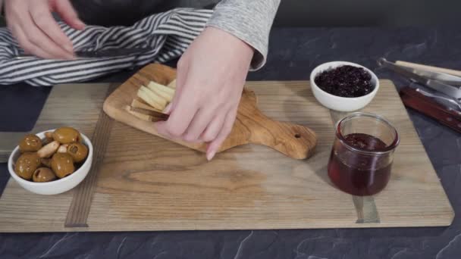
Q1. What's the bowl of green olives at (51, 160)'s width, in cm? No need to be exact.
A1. 9 cm

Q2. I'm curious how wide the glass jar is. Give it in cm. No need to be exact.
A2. 7 cm

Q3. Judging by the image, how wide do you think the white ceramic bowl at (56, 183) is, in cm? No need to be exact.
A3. 9 cm

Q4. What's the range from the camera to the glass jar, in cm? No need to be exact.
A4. 71 cm

